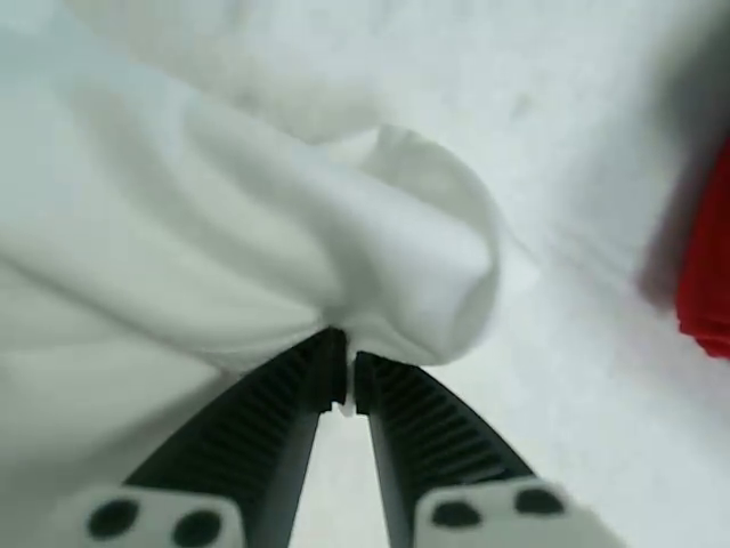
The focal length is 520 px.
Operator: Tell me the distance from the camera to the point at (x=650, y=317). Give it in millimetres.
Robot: It's 143 mm away.
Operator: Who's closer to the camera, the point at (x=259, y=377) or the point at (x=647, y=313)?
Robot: The point at (x=259, y=377).
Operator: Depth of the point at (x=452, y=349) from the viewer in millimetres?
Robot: 137 mm from the camera.
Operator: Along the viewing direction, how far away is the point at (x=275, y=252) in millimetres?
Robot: Its depth is about 129 mm.
